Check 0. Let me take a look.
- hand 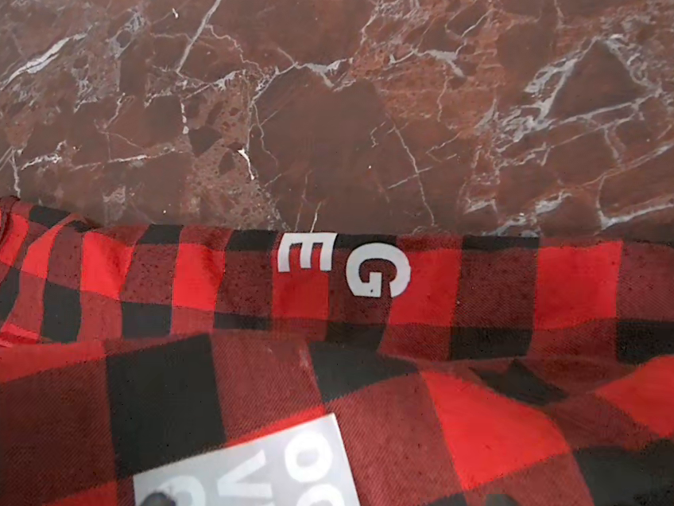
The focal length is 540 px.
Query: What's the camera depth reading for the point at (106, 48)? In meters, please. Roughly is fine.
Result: 0.48 m
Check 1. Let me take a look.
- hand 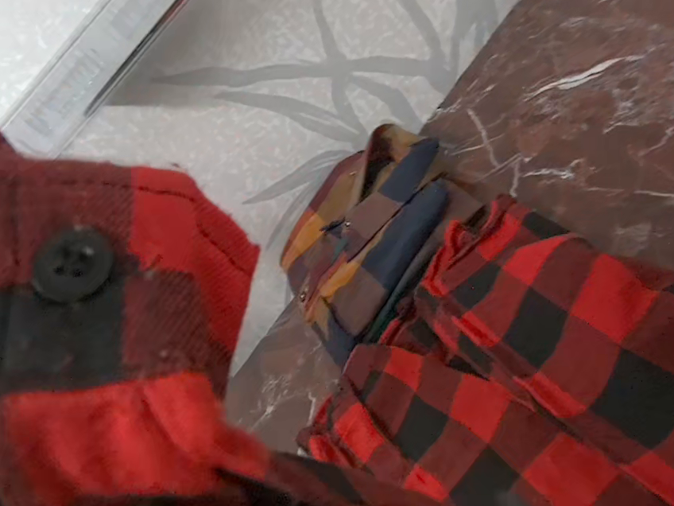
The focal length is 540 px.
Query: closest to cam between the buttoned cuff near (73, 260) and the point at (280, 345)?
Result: The buttoned cuff near (73, 260)
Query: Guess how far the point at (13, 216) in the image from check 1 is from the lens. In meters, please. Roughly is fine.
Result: 0.09 m
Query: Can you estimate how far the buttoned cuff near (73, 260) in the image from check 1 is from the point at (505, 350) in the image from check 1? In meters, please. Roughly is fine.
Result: 0.32 m
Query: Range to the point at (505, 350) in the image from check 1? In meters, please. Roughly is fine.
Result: 0.36 m
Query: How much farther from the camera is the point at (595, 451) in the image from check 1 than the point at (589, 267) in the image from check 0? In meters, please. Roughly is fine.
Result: 0.04 m
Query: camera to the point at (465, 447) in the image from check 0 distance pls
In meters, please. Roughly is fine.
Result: 0.18 m
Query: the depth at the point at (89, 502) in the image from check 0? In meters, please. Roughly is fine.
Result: 0.17 m
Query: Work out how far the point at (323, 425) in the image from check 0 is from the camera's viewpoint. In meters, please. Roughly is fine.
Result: 0.18 m
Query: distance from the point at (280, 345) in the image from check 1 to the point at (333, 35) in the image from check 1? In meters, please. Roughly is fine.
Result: 0.40 m
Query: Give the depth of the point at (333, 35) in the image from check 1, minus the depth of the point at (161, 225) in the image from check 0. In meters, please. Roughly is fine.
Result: 0.36 m
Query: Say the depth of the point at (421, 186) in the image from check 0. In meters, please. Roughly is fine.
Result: 0.32 m
